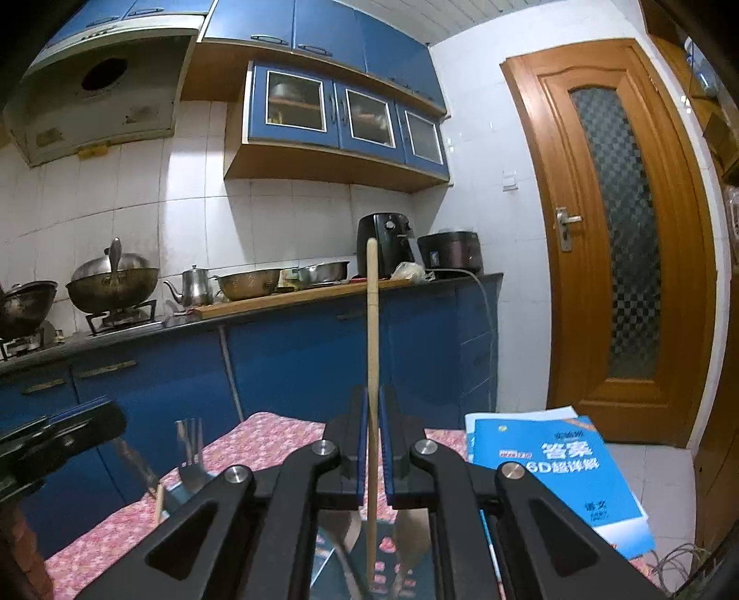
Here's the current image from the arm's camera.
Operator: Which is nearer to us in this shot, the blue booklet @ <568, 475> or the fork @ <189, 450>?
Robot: The fork
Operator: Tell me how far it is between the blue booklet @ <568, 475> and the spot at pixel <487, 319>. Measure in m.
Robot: About 1.089 m
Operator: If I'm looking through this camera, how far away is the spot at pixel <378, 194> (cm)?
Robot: About 145.2 cm
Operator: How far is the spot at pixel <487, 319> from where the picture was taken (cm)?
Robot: About 125.5 cm
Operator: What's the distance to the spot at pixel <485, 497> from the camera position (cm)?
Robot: About 6.3 cm
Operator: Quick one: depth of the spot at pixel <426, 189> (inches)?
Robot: About 59.8 in
